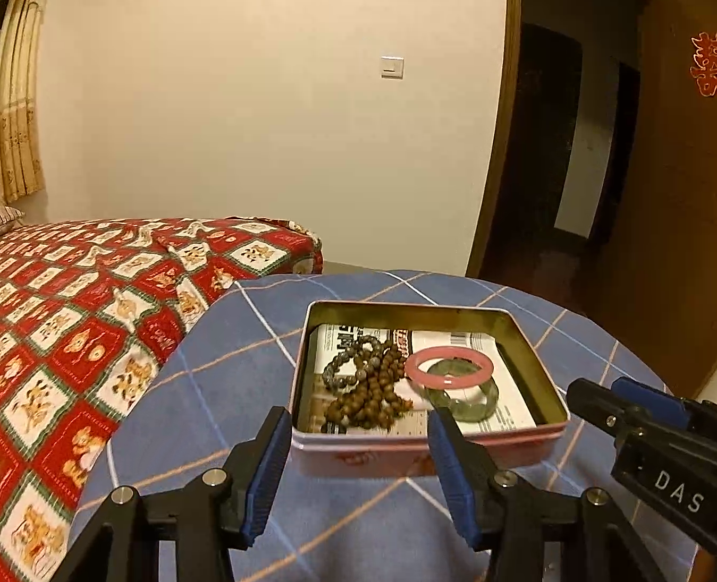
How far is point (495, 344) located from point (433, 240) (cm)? 118.3cm
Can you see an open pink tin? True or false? true
